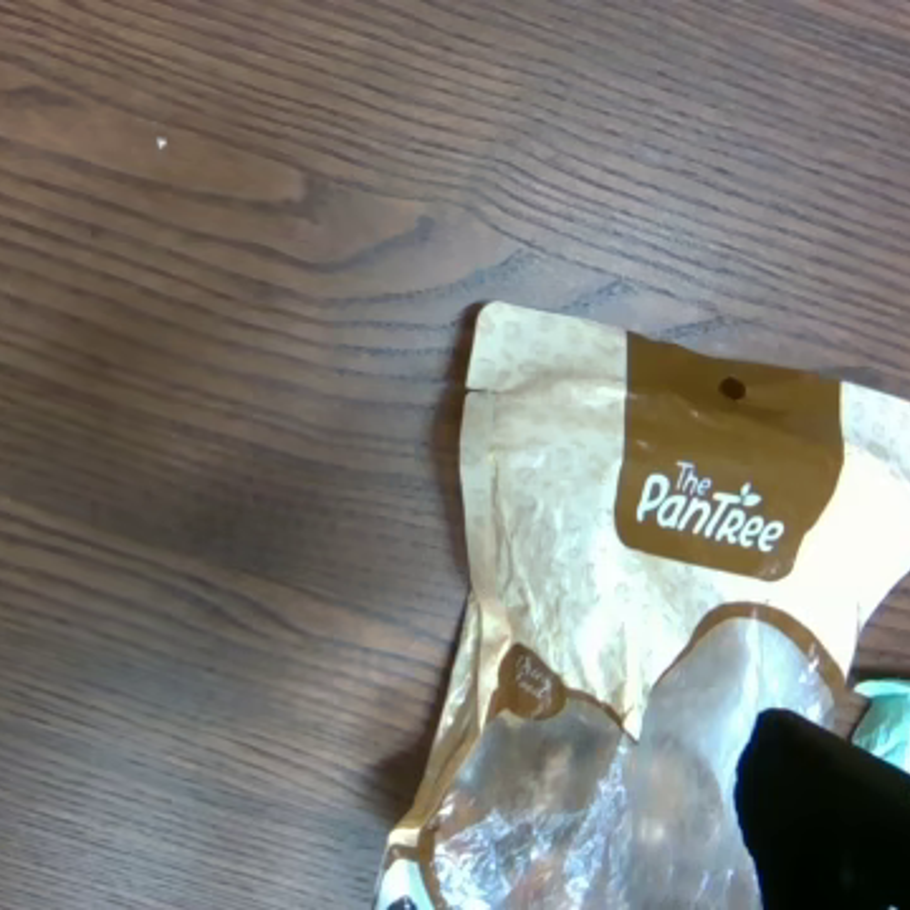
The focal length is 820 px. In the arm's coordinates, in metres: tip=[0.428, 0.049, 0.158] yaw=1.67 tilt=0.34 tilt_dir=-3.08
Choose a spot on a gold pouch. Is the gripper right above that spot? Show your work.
Gold pouch: pixel (701, 491)
Where the gripper would land: (328, 504)
Offset right in the image ≈ 0.104 m
Offset up in the image ≈ 0.009 m
Image right, in the arm's axes = (cos(yaw), sin(yaw)) = (cos(1.67), sin(1.67)) = (-0.099, 0.995)
Image up, in the arm's axes = (-sin(yaw), cos(yaw)) = (-0.995, -0.099)
Move = offset right * image right + offset up * image up = 0.104 * (-0.099, 0.995) + 0.009 * (-0.995, -0.099) = (-0.019, 0.103) m
Target = tip + move = (0.428, 0.049) + (-0.019, 0.103) = (0.409, 0.152) m
Length of the move = sqrt((-0.019)^2 + 0.103^2) = 0.105 m
Lined up (within 0.02 m)? 0.105 >= 0.02, so no
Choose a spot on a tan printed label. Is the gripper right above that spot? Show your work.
Tan printed label: pixel (734, 443)
Where the gripper would land: (328, 504)
Offset right in the image ≈ 0.114 m
Offset up in the image ≈ 0.023 m
Image right, in the arm's axes = (cos(yaw), sin(yaw)) = (cos(1.67), sin(1.67)) = (-0.099, 0.995)
Image up, in the arm's axes = (-sin(yaw), cos(yaw)) = (-0.995, -0.099)
Move = offset right * image right + offset up * image up = 0.114 * (-0.099, 0.995) + 0.023 * (-0.995, -0.099) = (-0.034, 0.111) m
Target = tip + move = (0.428, 0.049) + (-0.034, 0.111) = (0.394, 0.160) m
Length of the move = sqrt((-0.034)^2 + 0.111^2) = 0.116 m
Lined up (within 0.02 m)? 0.116 >= 0.02, so no
